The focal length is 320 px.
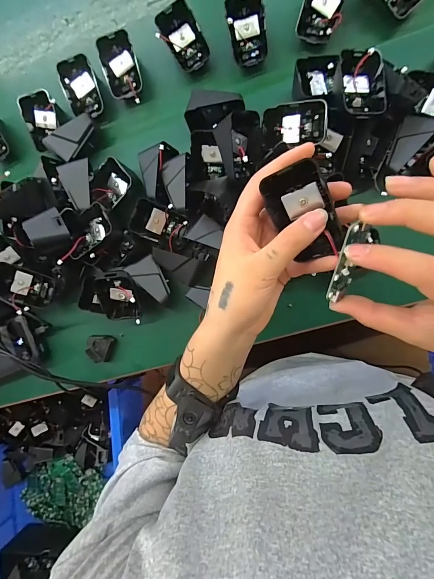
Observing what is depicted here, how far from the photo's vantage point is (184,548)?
7.23 inches

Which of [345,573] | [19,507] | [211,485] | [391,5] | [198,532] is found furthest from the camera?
[19,507]

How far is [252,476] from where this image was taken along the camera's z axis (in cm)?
21.0

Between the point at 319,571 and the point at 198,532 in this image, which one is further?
the point at 198,532

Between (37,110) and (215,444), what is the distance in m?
0.45

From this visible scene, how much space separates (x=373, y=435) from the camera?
8.92 inches

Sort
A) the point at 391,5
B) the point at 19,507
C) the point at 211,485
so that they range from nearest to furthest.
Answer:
the point at 211,485 → the point at 391,5 → the point at 19,507

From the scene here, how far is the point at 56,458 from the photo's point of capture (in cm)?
78.0

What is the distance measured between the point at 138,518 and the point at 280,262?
21.8cm

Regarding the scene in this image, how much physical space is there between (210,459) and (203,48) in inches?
17.76

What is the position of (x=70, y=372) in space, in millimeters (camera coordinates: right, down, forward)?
(-196, 111, 436)

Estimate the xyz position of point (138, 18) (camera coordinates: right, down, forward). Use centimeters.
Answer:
(-10.5, -36.0, 42.8)

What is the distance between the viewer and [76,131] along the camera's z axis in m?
0.40

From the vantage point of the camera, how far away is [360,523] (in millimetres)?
169

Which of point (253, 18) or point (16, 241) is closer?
point (253, 18)

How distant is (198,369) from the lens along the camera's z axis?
11.26 inches

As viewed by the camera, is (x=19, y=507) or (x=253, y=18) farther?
(x=19, y=507)

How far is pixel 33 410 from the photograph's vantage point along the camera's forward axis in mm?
691

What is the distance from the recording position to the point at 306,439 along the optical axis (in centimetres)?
23.6

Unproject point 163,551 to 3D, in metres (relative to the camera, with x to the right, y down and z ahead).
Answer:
(-0.030, 0.148, 0.183)

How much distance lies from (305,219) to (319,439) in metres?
0.16

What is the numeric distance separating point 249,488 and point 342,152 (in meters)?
0.34

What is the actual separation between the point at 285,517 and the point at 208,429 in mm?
104
